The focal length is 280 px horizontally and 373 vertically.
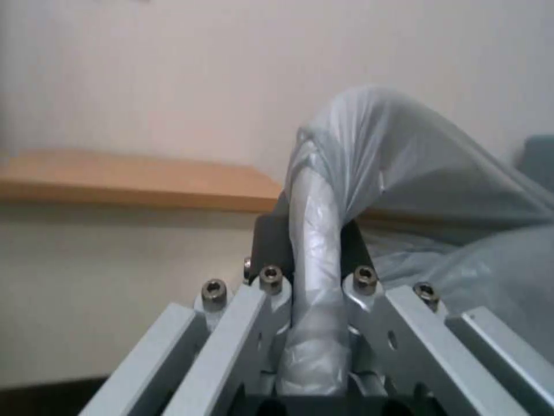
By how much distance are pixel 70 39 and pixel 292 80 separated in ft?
1.47

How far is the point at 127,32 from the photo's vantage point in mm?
562

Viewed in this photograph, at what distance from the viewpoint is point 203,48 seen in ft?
1.96

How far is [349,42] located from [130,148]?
524mm

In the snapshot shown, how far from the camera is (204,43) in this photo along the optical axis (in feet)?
1.96

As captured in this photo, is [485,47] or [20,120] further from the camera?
[485,47]

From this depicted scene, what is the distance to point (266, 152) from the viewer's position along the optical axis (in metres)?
0.65

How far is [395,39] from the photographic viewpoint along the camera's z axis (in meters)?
0.69

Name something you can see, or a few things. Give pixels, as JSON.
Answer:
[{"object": "bag", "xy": [415, 161]}]

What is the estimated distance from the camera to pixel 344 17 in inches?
25.84

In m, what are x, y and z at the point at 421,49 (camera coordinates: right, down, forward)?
(0.364, -0.300, 0.703)

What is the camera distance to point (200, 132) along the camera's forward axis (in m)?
0.61

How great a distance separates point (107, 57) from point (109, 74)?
0.082 ft

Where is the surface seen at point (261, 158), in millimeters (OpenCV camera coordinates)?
(-36, -86, 645)

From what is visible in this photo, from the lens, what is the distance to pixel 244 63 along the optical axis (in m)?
0.62

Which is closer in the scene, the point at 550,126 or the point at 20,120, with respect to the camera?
the point at 20,120

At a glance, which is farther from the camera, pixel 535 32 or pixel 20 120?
pixel 535 32

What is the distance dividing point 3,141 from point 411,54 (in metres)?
0.89
